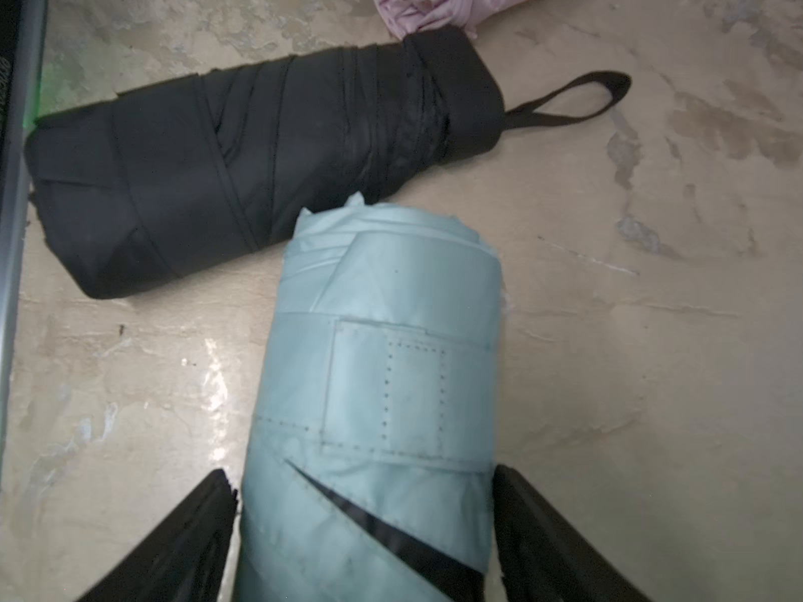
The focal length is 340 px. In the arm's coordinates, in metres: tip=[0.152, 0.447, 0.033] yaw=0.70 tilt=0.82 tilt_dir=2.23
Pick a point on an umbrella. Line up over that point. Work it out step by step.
Umbrella: pixel (179, 174)
Spot straight below the gripper: (365, 491)
Offset right in the picture ~ -0.058 m
Offset up in the picture ~ 0.083 m
Picture right, in the arm's axes = (cos(yaw), sin(yaw)) = (cos(0.70), sin(0.70)) = (0.765, 0.644)
Picture up, in the arm's axes = (-sin(yaw), cos(yaw)) = (-0.644, 0.765)
Move = offset right * picture right + offset up * picture up = -0.058 * (0.765, 0.644) + 0.083 * (-0.644, 0.765) = (-0.098, 0.026) m
Target = tip + move = (0.152, 0.447) + (-0.098, 0.026) = (0.054, 0.473) m
Distance to move = sqrt((-0.098)**2 + 0.026**2) = 0.101 m
Lined up before the move (within 0.02 m)? 0.101 >= 0.02, so no
